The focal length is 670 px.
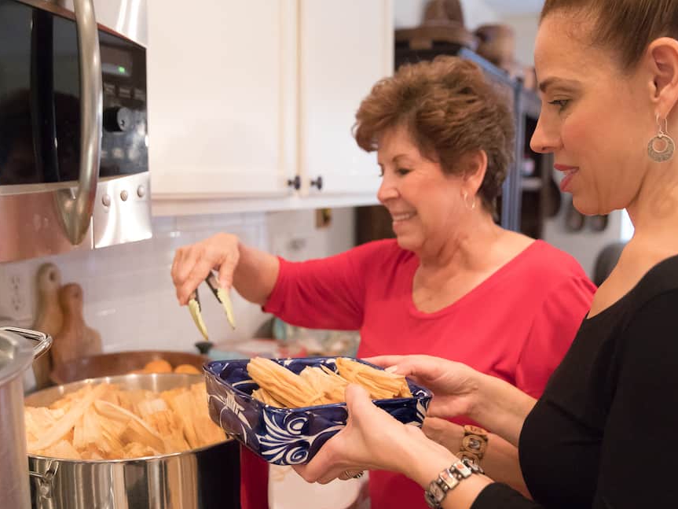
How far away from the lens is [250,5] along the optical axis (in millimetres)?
1524

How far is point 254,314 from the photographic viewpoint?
89.2 inches

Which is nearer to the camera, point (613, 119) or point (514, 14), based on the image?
point (613, 119)

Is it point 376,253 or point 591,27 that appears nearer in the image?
point 591,27

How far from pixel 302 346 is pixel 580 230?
10.2 feet

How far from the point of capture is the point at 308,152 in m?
1.79

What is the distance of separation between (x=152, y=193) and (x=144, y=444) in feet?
1.79

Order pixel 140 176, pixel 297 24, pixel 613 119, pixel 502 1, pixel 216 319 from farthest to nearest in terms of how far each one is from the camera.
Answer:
1. pixel 502 1
2. pixel 216 319
3. pixel 297 24
4. pixel 140 176
5. pixel 613 119

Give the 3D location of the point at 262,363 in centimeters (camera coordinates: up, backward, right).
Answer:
(-14, -84, -10)

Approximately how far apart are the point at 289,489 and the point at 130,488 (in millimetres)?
663

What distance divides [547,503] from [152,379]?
2.22 ft

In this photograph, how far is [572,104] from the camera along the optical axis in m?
0.72

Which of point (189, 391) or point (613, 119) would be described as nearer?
point (613, 119)

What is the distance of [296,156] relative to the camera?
1.77 meters

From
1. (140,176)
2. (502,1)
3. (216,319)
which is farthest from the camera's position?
(502,1)

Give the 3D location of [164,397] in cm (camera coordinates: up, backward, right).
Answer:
(-22, -103, -27)

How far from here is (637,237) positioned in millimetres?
727

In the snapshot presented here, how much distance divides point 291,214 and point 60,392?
1400 mm

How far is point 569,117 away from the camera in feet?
2.38

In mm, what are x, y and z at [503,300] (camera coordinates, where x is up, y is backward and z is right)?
(-83, -1199, 295)

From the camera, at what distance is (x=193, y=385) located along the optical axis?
108cm

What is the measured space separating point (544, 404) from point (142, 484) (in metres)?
0.47

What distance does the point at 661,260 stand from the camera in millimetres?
664
